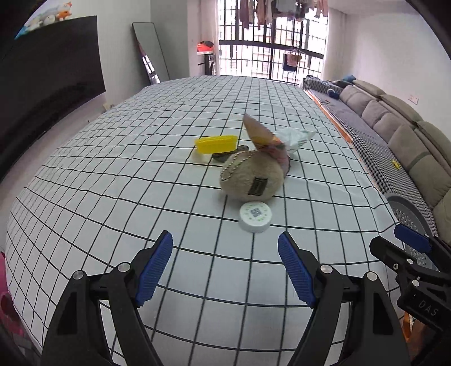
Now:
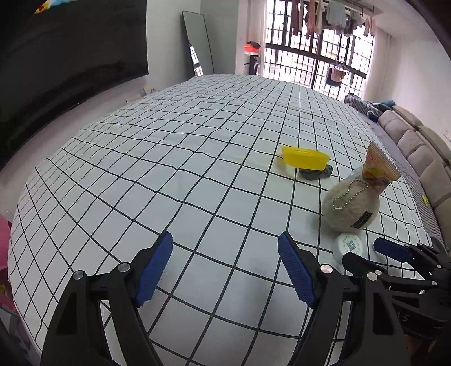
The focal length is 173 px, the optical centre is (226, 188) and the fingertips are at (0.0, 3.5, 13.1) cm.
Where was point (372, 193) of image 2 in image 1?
[262, 159]
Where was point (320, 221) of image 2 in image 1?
[226, 195]
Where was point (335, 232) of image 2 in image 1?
[241, 202]
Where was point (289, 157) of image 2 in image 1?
[198, 146]
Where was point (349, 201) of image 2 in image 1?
[232, 171]
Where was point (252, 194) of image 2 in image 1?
[168, 183]
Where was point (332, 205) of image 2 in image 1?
[221, 178]
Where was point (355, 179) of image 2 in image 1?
[244, 150]
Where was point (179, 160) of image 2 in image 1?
[118, 168]
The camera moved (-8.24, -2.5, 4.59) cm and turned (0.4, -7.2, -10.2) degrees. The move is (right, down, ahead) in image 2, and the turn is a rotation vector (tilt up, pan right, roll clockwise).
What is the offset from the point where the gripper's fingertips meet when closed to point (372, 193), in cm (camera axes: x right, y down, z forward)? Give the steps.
In image 1: (262, 159)
Lens distortion: too large to triangulate
Estimated depth: about 12.7 cm
Right of the camera: about 14.7 cm
Down from the camera: about 0.5 cm
From the fingertips = (right, down, depth) - fingertips = (14.7, 0.5, 12.7) - (0.0, 3.5, 13.1) = (14.7, -3.0, -0.4) cm
Between the fingers? no
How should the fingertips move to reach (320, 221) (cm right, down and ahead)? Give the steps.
In image 1: (226, 195)
Lens distortion: too large to triangulate
Estimated depth: about 17.9 cm
Right of the camera: about 11.0 cm
Down from the camera: about 3.9 cm
From the fingertips = (right, down, depth) - fingertips = (11.0, 3.9, 17.9) - (0.0, 3.5, 13.1) = (11.0, 0.4, 4.8) cm
Between the fingers? no
